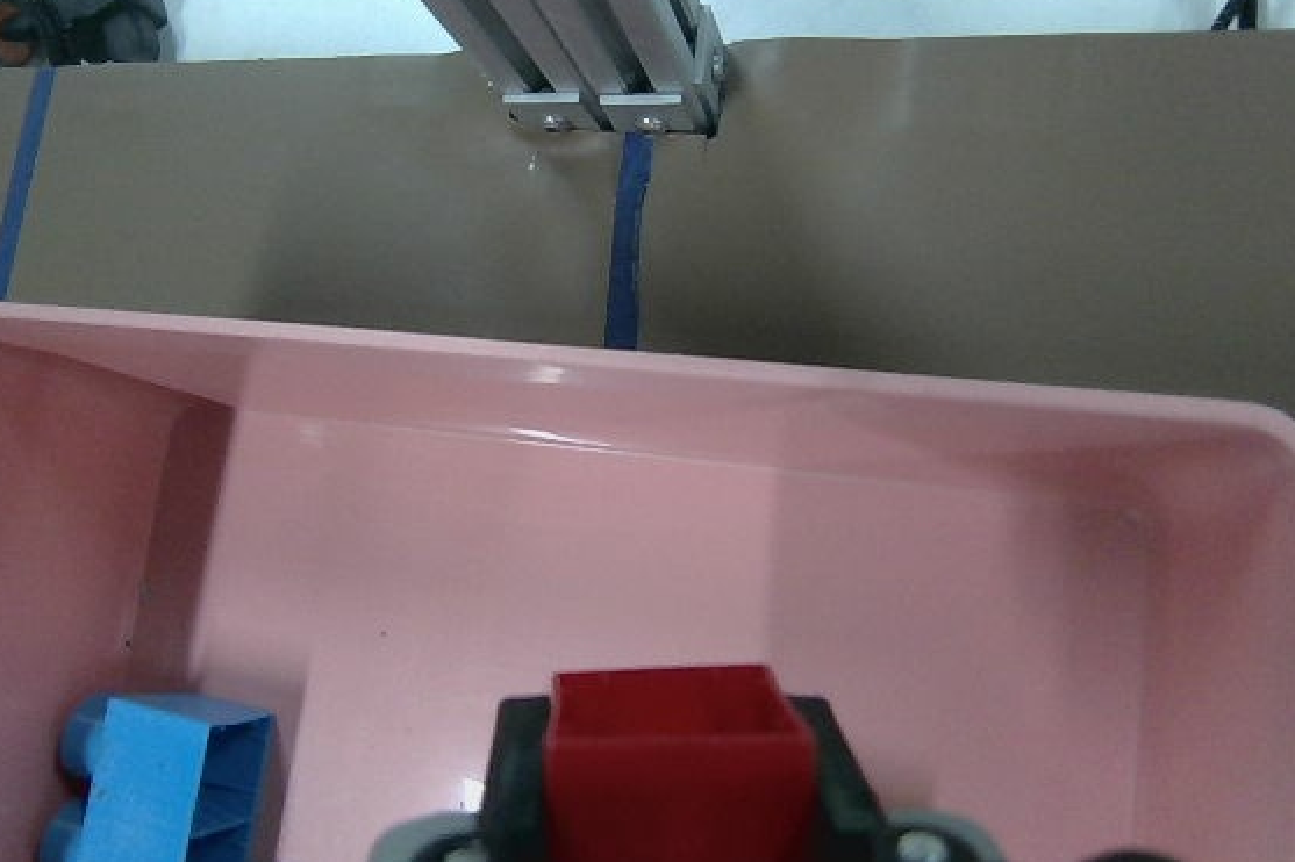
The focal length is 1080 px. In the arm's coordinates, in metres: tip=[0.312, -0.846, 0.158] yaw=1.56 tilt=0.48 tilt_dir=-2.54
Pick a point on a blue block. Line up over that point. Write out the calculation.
Blue block: pixel (173, 763)
Where the gripper would land: (663, 763)
Error right in the picture ≈ -0.172 m
Error up in the picture ≈ -0.009 m
Picture right, in the arm's axes = (cos(yaw), sin(yaw)) = (cos(1.56), sin(1.56)) = (0.011, 1.000)
Picture up, in the arm's axes = (-sin(yaw), cos(yaw)) = (-1.000, 0.011)
Move = error right × picture right + error up × picture up = -0.172 × (0.011, 1.000) + (-0.009) × (-1.000, 0.011) = (0.007, -0.172) m
Target = tip + move = (0.312, -0.846) + (0.007, -0.172) = (0.319, -1.018) m
Distance to move = √(0.007² + (-0.172)²) = 0.172 m
Lined up to begin with (within 0.02 m)? 0.172 ≥ 0.02, so no
